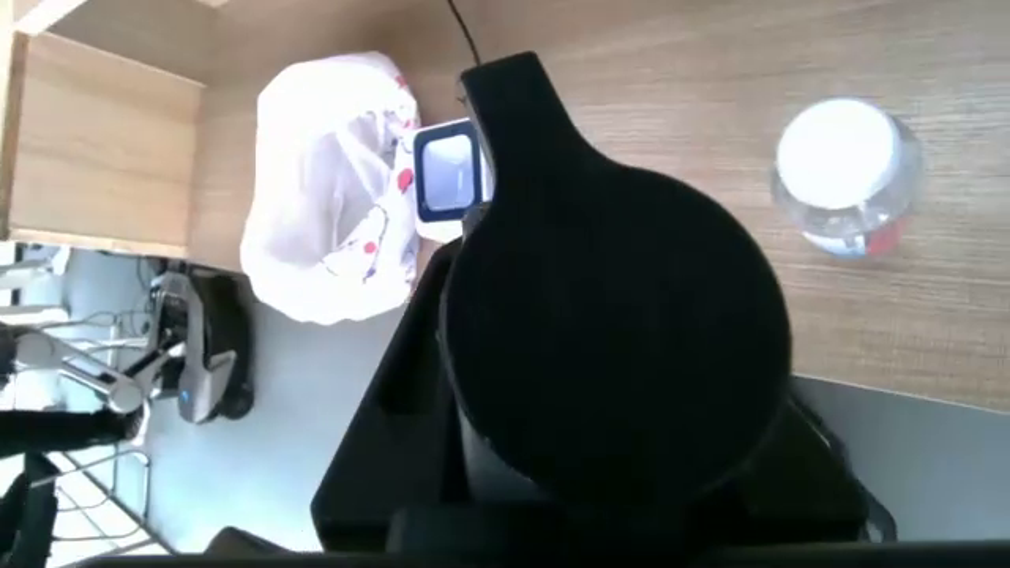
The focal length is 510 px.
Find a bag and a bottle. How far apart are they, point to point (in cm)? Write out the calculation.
Bag: at (324, 231), depth ≈ 68.9 cm
Bottle: at (846, 179), depth ≈ 19.1 cm
Offset in the image plane ≈ 37.1 cm
Depth offset = 68.9 − 19.1 = 49.8 cm
Distance = √(offset in the image plane² + depth offset²) = √(37.1² + 49.8²) = 62.1 cm
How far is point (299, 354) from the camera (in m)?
2.105
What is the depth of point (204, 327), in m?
2.312
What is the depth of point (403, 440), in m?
0.076
